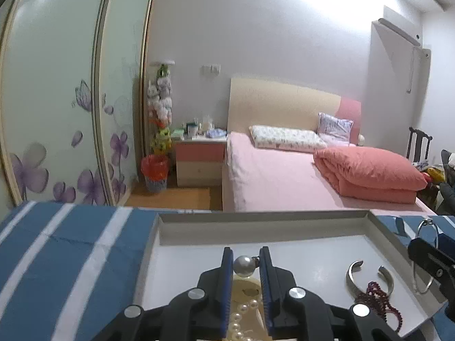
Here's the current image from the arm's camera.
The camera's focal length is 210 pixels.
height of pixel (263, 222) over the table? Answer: Around 2 centimeters.
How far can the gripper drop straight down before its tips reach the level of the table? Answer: Around 8 centimeters.
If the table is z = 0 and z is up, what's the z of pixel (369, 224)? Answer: Around 2 centimeters.
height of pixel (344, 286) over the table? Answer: Around 0 centimeters.
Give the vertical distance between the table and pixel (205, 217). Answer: Around 3 centimeters.
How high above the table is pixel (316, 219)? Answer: Around 2 centimeters.
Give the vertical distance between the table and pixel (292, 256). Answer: Around 0 centimeters.
